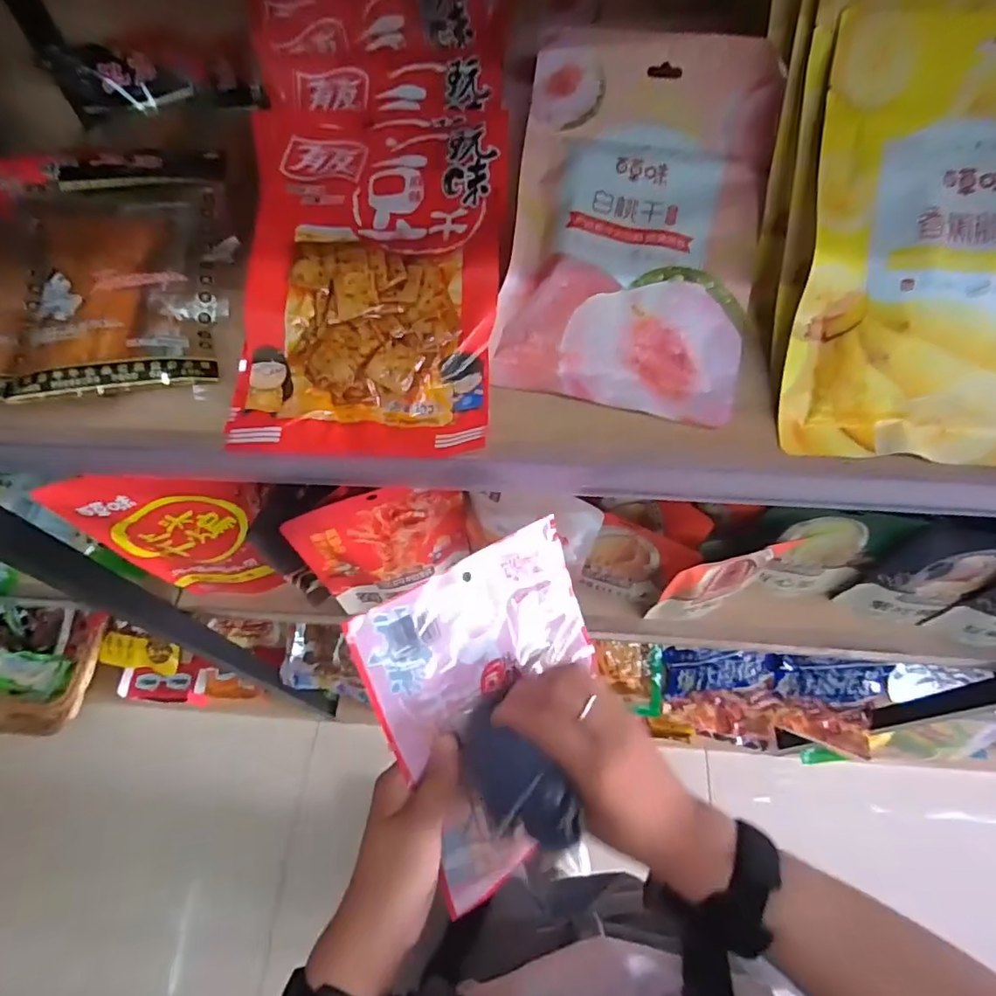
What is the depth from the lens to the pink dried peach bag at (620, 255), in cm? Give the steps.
Edge pixels: (666, 33), (607, 407)
Real size parallel to the image plane ≈ 24.6 cm
Size in the image = √((666 − 607)² + (407 − 33)²) = 379 px
Focal length ≈ 560 px
Distance = focal length × real size ÷ size in the image = 560 × 24.6 ÷ 379 = 36.3 cm
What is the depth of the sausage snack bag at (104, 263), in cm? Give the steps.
Edge pixels: (118, 153), (118, 392)
Real size parallel to the image plane ≈ 16.5 cm
Size in the image = 392 − 153 = 239 px
Distance = focal length × real size ÷ size in the image = 560 × 16.5 ÷ 239 = 38.7 cm
